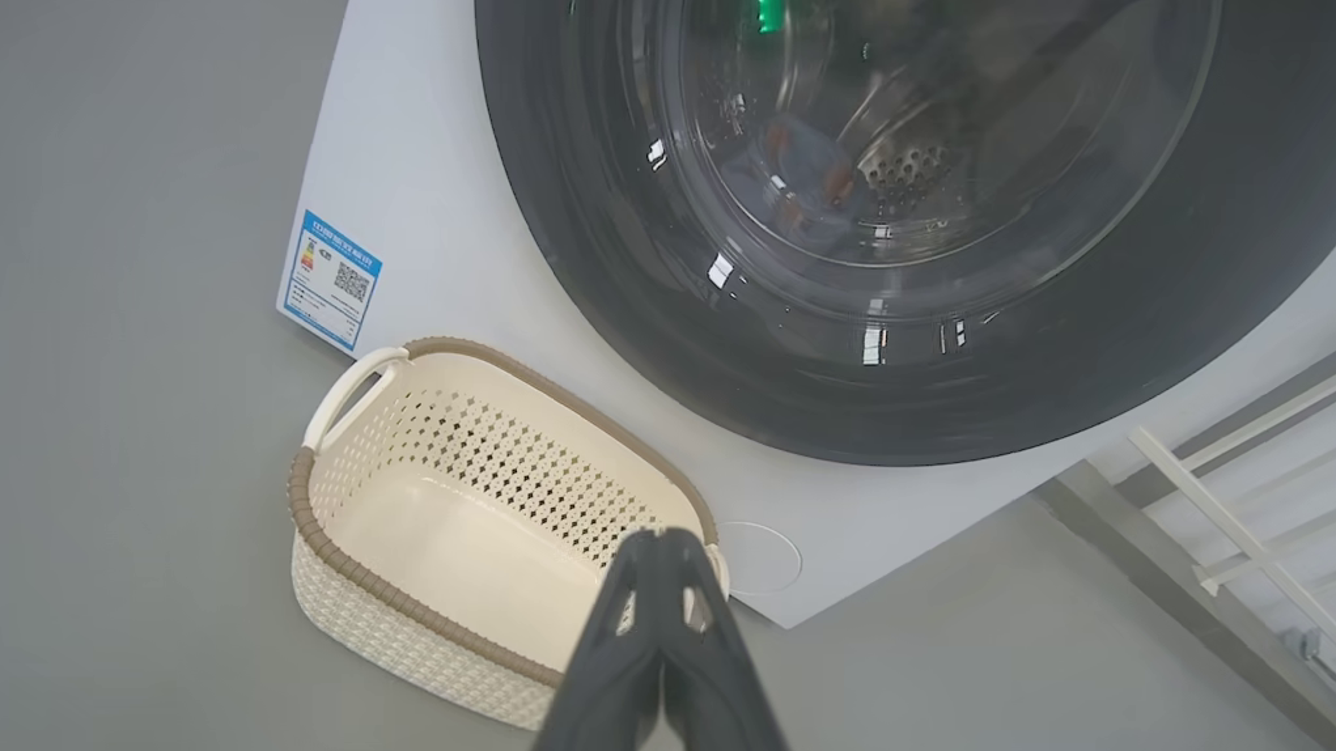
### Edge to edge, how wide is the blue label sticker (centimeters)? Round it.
7 cm

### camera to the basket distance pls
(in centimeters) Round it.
57 cm

